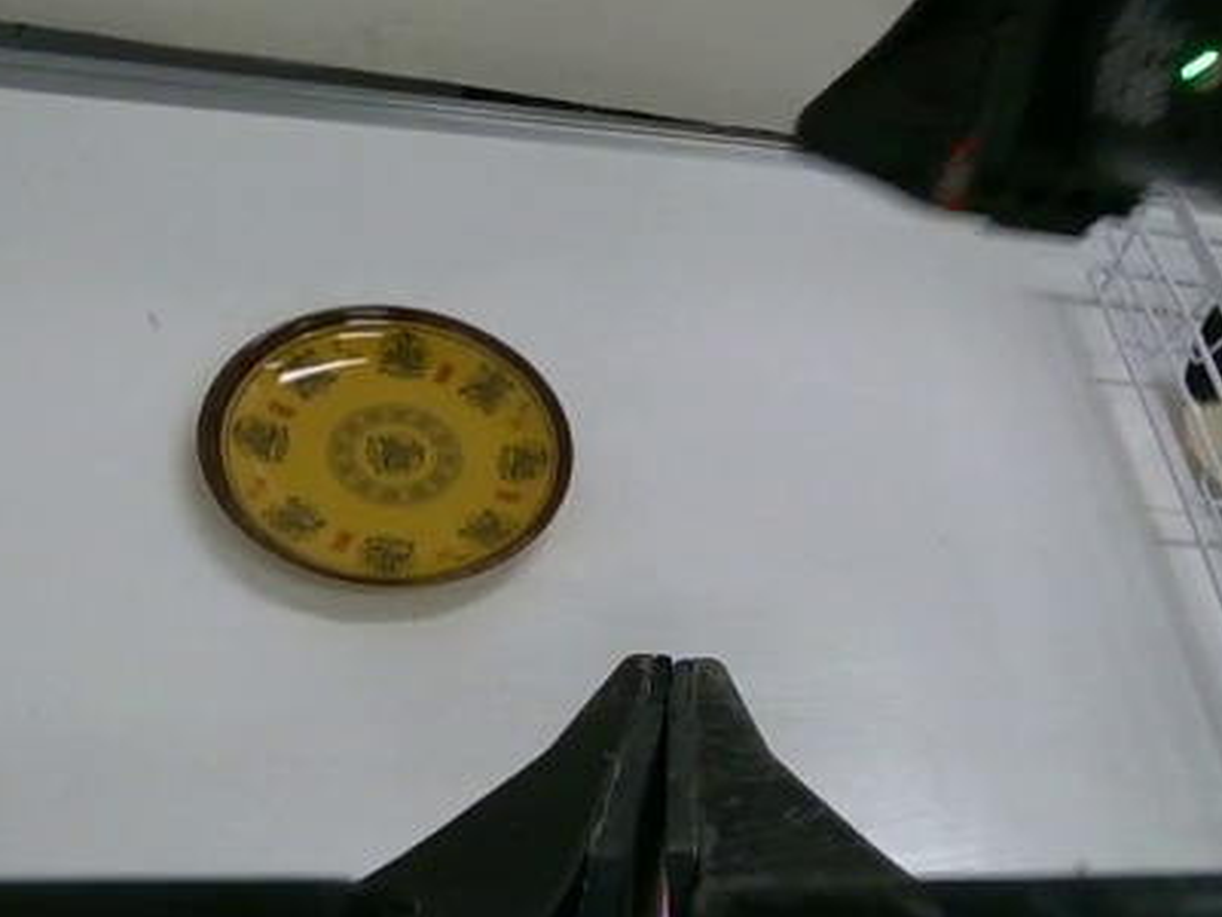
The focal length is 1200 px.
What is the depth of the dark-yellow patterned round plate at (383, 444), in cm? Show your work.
Real size ≈ 14.4 cm
Edges: (197, 446), (569, 446)
Size in pixels = 569 − 197 = 372 px
Depth = focal length × real size ÷ size in pixels = 1200 × 14.4 ÷ 372 = 46.5 cm
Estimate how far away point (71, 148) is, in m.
0.551
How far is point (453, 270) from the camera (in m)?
0.568
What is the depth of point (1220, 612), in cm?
57.4
